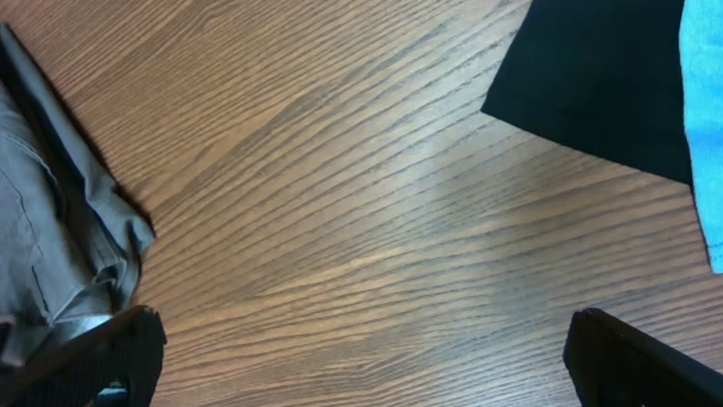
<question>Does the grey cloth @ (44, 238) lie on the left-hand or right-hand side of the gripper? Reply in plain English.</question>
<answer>With the gripper as reference, the grey cloth sits to the left.</answer>
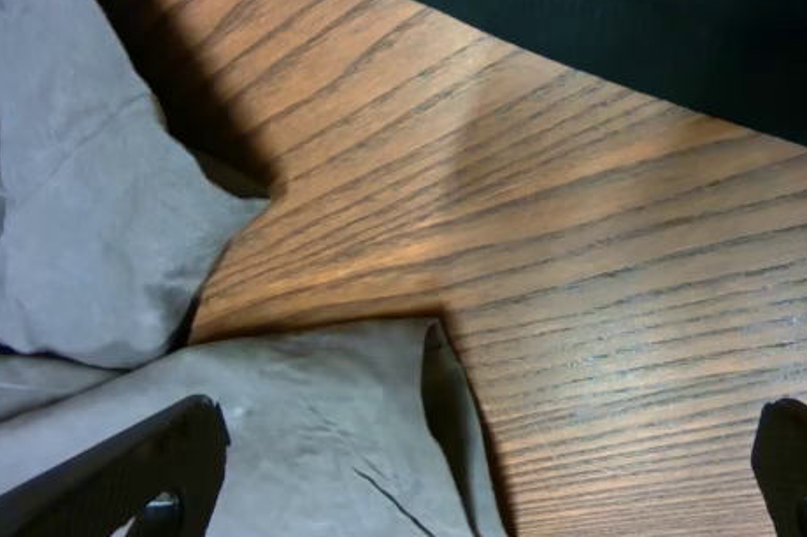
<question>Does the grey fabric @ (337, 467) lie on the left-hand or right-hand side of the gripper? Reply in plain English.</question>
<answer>With the gripper as reference, the grey fabric @ (337, 467) sits to the left.</answer>
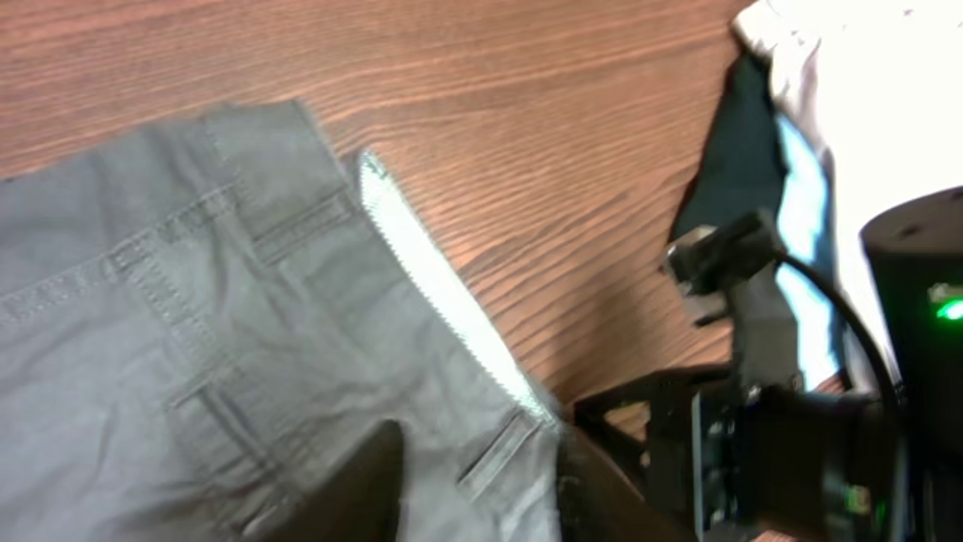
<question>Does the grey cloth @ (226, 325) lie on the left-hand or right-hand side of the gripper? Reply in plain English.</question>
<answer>With the gripper as reference, the grey cloth sits to the left.</answer>
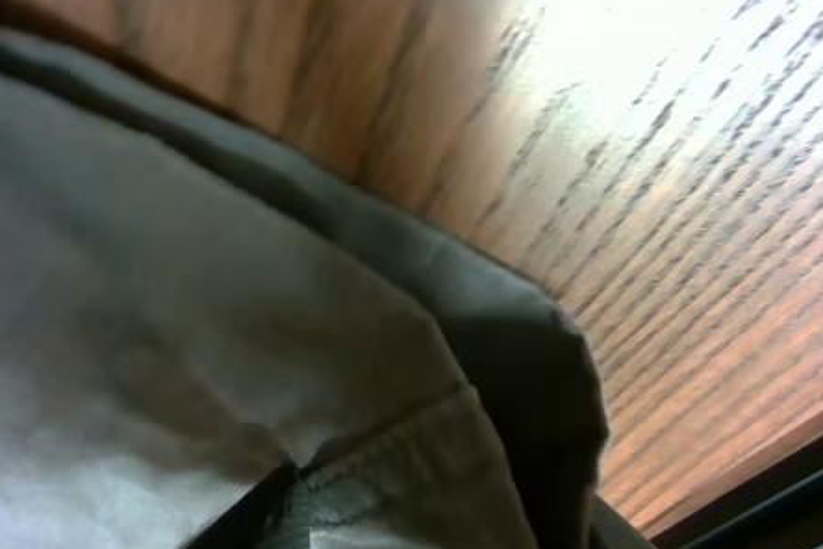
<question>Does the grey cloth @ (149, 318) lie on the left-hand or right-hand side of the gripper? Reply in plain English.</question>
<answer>With the gripper as reference, the grey cloth @ (149, 318) sits to the left.</answer>
